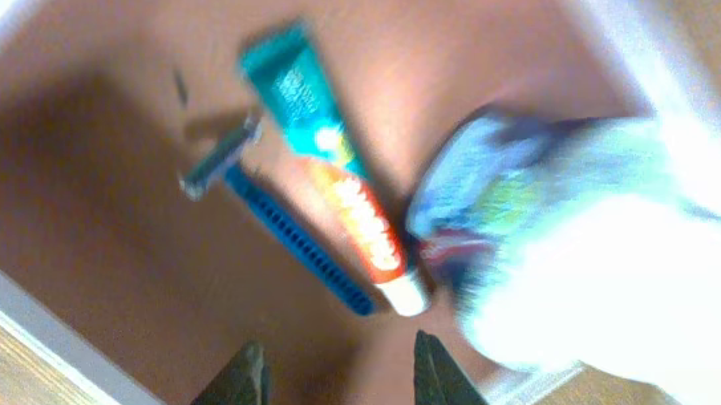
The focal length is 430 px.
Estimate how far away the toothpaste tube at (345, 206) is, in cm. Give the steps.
Physical size: about 14.2 cm
Opposite edges: (268, 37), (390, 303)
Apparent size = sqrt((390 - 268)^2 + (303 - 37)^2) = 293 px
Distance from the camera = focal length * physical size / apparent size = 430 * 14.2 / 293 = 20.8 cm
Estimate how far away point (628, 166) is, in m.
0.118
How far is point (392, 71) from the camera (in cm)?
20.4
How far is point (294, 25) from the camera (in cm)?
19.7
